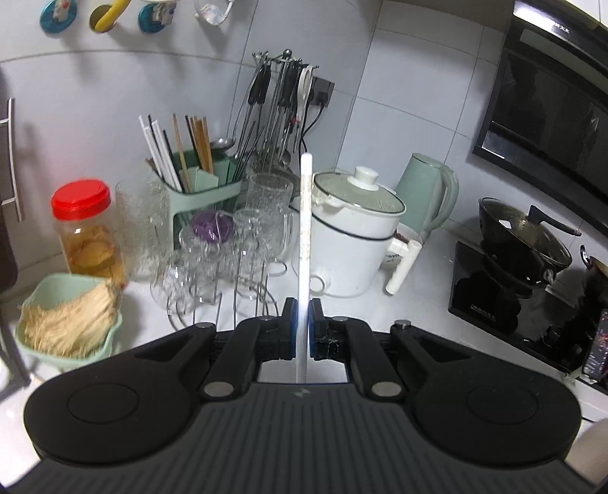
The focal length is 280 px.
the surface at [510, 98] distance from lens:
0.651 m
white cooker pixel:
[353, 239]
